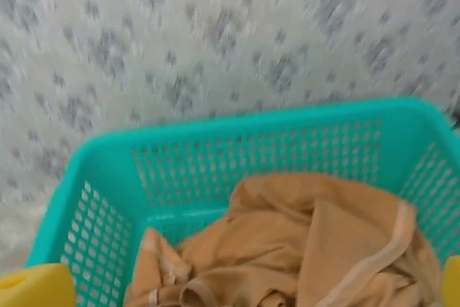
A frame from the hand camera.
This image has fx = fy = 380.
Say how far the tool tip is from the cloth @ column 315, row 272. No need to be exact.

~21 centimeters

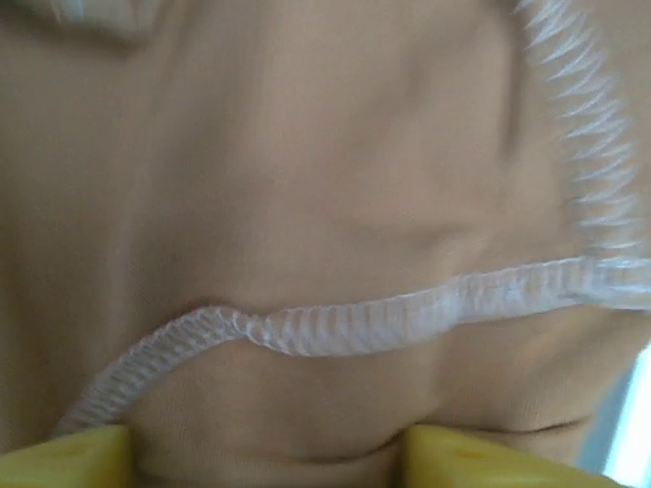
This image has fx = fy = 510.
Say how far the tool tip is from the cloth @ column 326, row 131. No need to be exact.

~6 centimeters

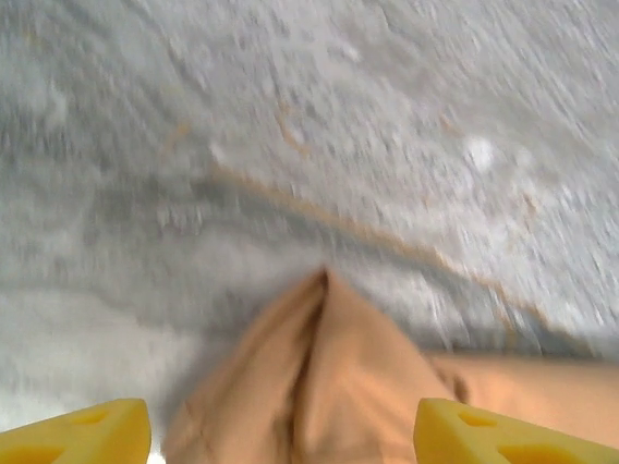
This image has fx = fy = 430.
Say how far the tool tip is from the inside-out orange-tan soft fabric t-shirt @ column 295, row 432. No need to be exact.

~3 centimeters

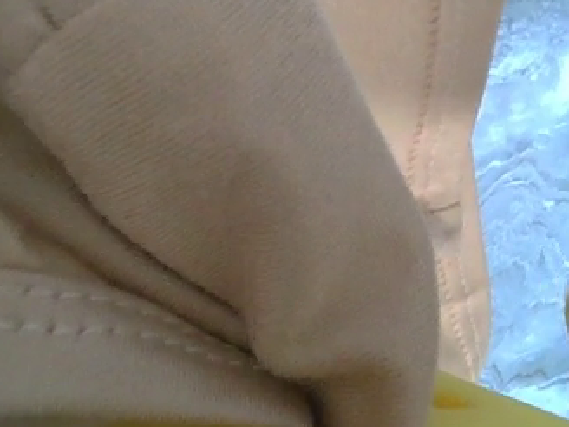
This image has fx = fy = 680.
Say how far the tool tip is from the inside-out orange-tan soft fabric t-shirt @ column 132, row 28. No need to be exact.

~6 centimeters

